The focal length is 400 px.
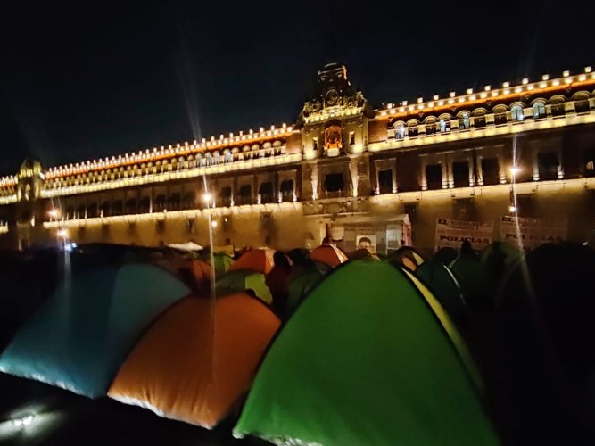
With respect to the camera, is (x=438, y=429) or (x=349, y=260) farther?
(x=349, y=260)

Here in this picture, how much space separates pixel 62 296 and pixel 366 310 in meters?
4.61

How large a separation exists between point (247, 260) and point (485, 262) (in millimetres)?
8563

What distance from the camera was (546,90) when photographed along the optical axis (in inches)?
1225

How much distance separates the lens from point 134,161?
51569 millimetres

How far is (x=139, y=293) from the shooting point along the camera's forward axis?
5.95 metres

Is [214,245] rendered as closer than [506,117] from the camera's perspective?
No

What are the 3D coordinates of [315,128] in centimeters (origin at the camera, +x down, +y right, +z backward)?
(-909, 174, -3825)

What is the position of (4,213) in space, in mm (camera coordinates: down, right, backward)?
(-1541, -47904, -66284)

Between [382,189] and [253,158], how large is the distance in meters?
14.5

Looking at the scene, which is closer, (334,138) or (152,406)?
(152,406)

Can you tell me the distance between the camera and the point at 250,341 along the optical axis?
16.6 feet

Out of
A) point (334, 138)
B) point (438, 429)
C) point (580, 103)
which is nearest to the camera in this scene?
point (438, 429)

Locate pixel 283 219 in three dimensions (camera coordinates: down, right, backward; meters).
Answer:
(-0.31, -1.39, -39.27)

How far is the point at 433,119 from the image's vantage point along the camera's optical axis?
113ft

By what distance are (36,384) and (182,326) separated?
2846 millimetres

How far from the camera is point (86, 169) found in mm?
56138

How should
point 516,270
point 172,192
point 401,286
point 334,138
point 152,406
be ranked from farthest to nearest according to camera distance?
point 172,192, point 334,138, point 516,270, point 152,406, point 401,286

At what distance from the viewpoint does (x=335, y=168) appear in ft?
122

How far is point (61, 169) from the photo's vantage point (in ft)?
196

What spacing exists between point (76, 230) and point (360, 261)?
5895 centimetres

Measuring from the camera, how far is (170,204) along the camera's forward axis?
153ft

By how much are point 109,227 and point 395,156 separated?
122 feet
